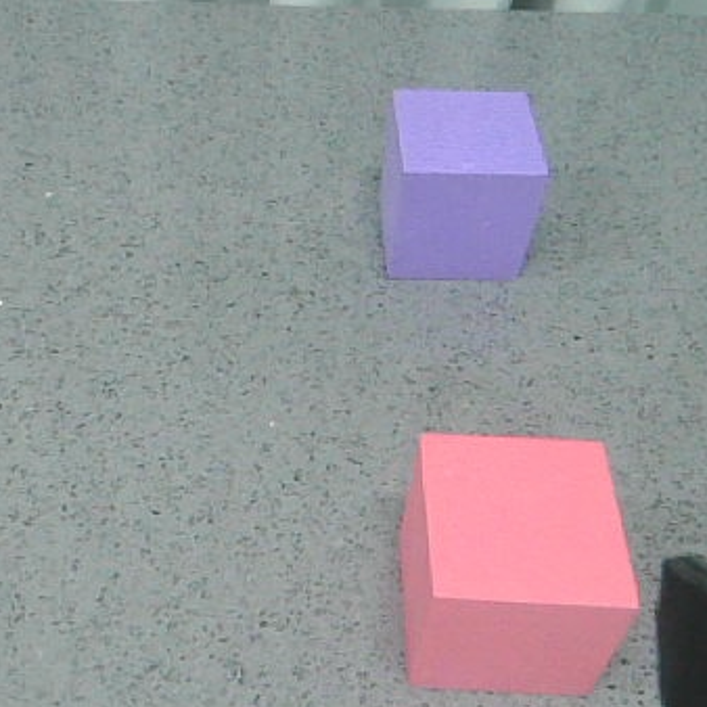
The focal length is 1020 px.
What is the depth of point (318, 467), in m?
0.395
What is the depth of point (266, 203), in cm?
49.8
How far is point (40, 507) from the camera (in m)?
0.379
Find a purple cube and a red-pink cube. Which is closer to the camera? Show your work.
Purple cube: pixel (467, 170), depth ≈ 42.3 cm
Red-pink cube: pixel (523, 603), depth ≈ 29.3 cm
Compare the depths: 29.3 < 42.3
Answer: red-pink cube
